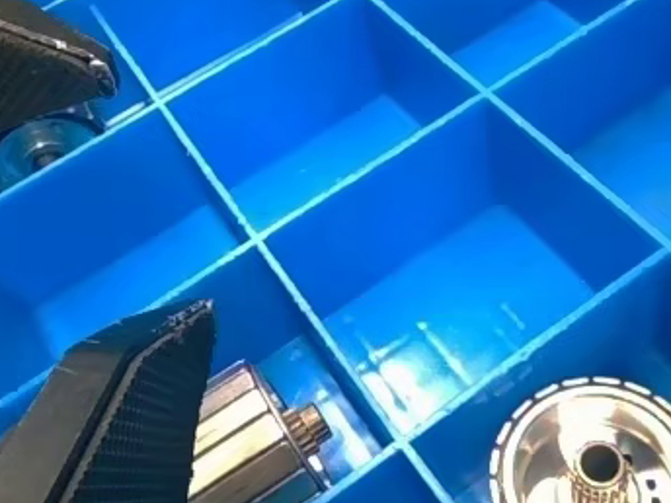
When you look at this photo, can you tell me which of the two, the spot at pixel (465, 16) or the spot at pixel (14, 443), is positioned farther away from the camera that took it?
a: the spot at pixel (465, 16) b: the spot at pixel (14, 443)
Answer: a
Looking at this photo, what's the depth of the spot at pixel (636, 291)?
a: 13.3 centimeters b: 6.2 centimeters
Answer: a
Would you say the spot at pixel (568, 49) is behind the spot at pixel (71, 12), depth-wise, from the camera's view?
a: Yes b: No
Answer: b
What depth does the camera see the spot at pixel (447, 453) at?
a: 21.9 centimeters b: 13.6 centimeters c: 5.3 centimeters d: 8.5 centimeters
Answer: b
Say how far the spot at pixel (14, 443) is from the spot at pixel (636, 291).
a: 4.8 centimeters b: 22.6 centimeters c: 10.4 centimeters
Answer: c
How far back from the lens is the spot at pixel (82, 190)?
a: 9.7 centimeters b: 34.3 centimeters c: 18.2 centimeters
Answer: c
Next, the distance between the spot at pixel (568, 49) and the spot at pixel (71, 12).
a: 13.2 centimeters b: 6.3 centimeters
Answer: a
